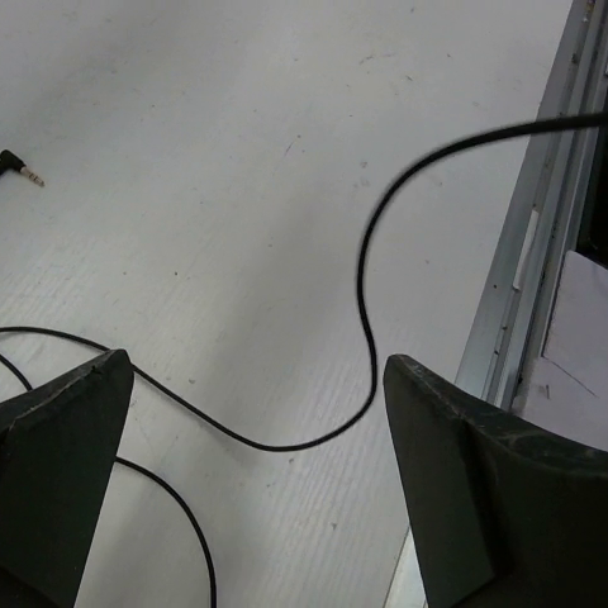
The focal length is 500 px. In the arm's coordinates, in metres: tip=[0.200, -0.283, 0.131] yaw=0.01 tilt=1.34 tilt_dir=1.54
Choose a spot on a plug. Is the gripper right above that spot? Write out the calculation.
Plug: pixel (8, 161)
Going straight down, the gripper lands at: (219, 439)
Offset right in the picture ≈ -0.132 m
Offset up in the picture ≈ 0.149 m
Picture right, in the arm's axes = (cos(yaw), sin(yaw)) = (cos(0.01), sin(0.01)) = (1.000, 0.010)
Picture up, in the arm's axes = (-sin(yaw), cos(yaw)) = (-0.010, 1.000)
Move = offset right · picture right + offset up · picture up = -0.132 · (1.000, 0.010) + 0.149 · (-0.010, 1.000) = (-0.133, 0.148) m
Target = tip + move = (0.200, -0.283) + (-0.133, 0.148) = (0.067, -0.135) m
Distance to move = √((-0.133)² + 0.148²) = 0.199 m
Lined up (within 0.02 m)? 0.199 ≥ 0.02, so no
